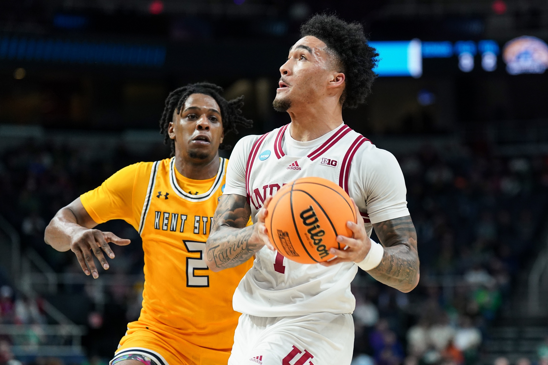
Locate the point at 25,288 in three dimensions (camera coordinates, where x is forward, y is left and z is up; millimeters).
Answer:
(14094, 5552, -2356)

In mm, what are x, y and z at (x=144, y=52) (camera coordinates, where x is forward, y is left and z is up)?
(18203, 3723, 3750)

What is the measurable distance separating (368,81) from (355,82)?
118 mm

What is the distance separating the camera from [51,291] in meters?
14.2

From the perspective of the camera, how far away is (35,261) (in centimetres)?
1503

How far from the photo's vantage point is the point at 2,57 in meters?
16.7

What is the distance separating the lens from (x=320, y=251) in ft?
9.32

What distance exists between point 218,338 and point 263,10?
18660mm

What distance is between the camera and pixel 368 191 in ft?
11.0

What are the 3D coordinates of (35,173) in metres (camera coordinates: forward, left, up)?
(17.67, 6.66, 0.24)

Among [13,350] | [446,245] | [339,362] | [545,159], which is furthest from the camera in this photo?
[545,159]

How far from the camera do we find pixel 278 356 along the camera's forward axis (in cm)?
317

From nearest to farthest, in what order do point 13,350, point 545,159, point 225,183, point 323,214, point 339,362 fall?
point 323,214, point 339,362, point 225,183, point 13,350, point 545,159

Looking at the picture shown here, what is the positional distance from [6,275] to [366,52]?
1252cm

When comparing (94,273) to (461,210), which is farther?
(461,210)

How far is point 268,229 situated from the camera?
2.97 meters

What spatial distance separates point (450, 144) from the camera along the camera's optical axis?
21969 mm

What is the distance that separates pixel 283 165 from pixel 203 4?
21217 mm

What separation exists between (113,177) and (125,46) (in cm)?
1406

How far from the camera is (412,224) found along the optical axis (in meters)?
3.37

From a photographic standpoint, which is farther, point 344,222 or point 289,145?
point 289,145

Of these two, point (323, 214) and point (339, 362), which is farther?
point (339, 362)

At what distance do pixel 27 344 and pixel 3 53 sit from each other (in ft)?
28.4
